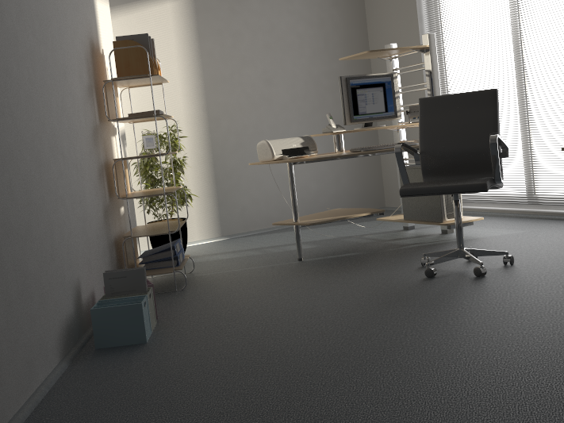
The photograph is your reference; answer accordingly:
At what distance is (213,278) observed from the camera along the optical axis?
477cm

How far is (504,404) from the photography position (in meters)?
2.22

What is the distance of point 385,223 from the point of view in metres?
6.53

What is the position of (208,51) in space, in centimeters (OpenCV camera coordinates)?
(-69, -150, 652)

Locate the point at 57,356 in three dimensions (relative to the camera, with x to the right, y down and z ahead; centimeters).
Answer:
(-98, 63, 307)

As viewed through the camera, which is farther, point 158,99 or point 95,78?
point 158,99

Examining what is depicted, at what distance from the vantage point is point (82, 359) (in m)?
3.20

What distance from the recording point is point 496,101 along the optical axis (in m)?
4.26

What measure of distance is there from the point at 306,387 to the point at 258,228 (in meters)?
4.34

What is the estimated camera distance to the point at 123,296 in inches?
140

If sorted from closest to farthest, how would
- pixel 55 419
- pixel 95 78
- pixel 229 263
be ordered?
pixel 55 419
pixel 95 78
pixel 229 263

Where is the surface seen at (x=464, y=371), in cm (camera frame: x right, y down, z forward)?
(65, 57, 255)

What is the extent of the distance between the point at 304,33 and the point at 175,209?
222 centimetres

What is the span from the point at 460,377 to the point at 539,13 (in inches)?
164

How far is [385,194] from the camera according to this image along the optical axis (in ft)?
24.8

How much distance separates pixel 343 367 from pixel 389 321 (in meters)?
0.63

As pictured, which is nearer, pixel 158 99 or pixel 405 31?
pixel 158 99

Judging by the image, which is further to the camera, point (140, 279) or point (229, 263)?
point (229, 263)

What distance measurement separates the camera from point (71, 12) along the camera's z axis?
400cm

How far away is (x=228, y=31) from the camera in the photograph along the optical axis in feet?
21.7

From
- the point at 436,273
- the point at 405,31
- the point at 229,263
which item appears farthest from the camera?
the point at 405,31

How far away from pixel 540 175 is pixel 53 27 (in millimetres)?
4057

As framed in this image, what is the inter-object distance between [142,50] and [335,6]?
322cm
